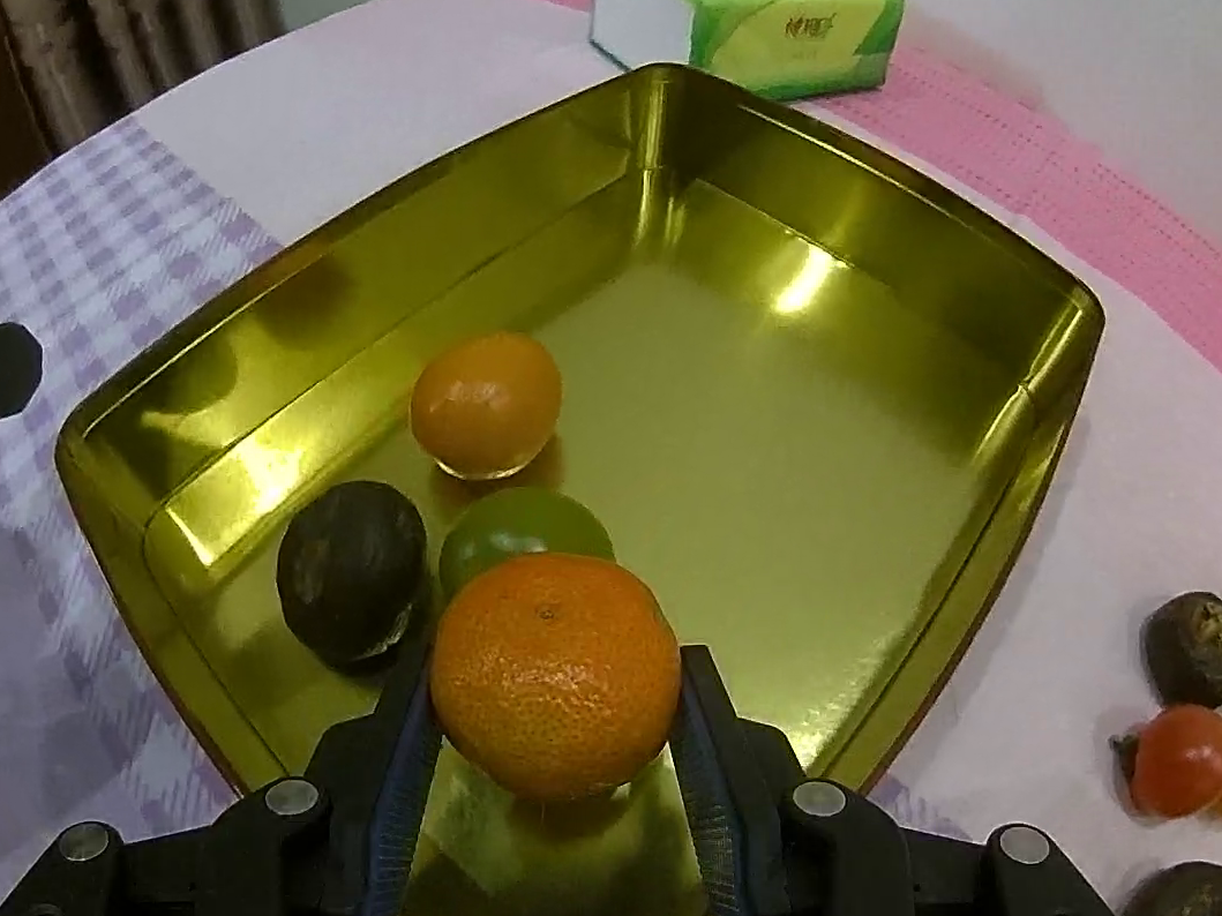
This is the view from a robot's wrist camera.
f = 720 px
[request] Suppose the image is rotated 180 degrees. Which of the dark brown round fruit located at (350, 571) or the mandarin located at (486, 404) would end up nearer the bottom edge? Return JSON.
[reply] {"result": "the mandarin"}
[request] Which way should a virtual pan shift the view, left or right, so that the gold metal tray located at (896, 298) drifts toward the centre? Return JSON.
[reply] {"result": "right"}
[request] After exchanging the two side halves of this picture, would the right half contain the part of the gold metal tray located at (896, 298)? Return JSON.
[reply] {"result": "no"}
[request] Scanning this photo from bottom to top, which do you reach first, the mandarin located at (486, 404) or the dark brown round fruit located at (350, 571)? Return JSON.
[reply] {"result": "the dark brown round fruit"}
